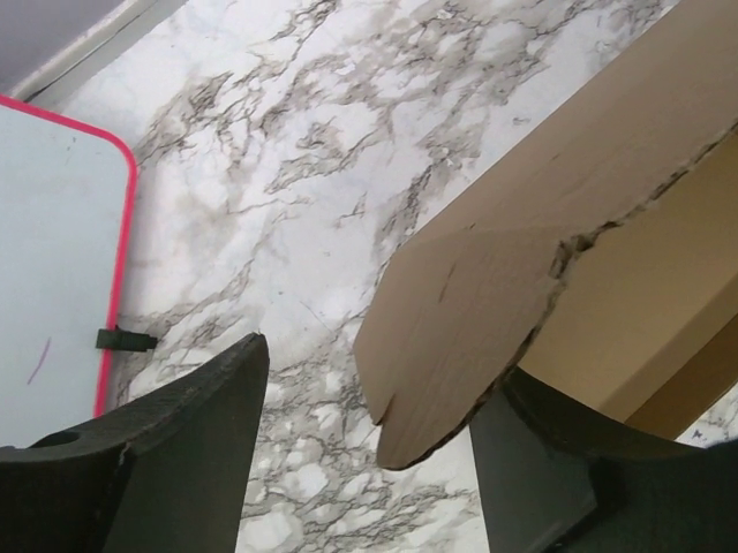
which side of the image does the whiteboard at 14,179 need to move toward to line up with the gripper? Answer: right
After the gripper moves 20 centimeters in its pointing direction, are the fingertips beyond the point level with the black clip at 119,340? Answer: yes
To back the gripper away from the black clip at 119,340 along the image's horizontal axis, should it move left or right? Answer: right
